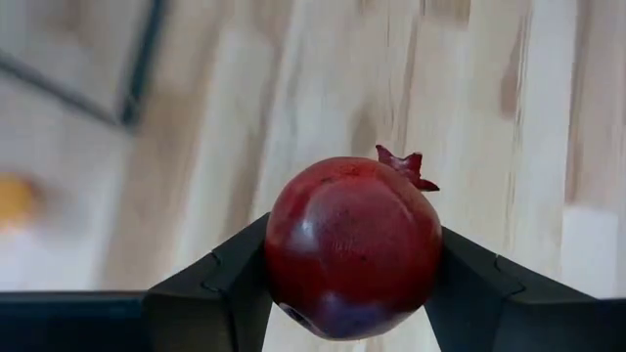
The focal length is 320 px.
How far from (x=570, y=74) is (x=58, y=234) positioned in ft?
1.251

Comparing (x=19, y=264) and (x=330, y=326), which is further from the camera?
(x=19, y=264)

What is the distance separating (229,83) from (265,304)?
168mm

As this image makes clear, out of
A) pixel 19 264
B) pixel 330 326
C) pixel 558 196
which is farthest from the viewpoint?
pixel 558 196

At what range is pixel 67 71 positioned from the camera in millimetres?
204

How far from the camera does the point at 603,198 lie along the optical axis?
0.777ft

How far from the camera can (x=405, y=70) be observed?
0.759 ft

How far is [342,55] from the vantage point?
227mm

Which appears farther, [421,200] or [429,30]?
[429,30]

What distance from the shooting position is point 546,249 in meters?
0.227

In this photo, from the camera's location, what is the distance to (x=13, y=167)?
0.638 ft

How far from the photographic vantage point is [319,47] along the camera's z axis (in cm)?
22.6

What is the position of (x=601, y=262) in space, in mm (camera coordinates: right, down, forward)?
(211, 62, 231)

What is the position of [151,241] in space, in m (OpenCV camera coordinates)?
(-0.104, 0.040, 0.199)

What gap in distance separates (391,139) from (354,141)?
0.089ft

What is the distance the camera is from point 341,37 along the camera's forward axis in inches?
9.00

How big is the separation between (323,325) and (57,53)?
244mm

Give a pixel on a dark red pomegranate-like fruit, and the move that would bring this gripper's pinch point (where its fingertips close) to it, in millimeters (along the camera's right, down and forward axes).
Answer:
[353,243], offset (-1, -4, -38)
